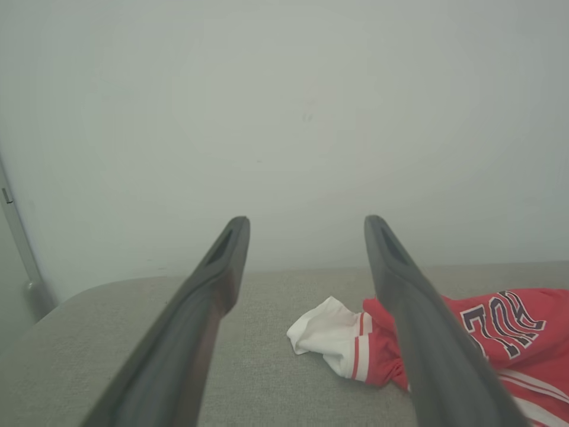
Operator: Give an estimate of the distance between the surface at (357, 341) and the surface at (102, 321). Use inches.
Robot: Roughly 13.4in in a straight line.
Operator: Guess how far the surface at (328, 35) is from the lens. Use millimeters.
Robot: Somewhere near 541mm.
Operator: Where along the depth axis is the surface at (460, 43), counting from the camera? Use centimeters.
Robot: It's roughly 53.0cm from the lens.
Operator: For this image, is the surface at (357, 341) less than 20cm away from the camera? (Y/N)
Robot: N
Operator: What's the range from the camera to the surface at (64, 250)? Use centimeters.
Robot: I'd say 71.7cm.
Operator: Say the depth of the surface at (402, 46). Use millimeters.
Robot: I'd say 539mm.
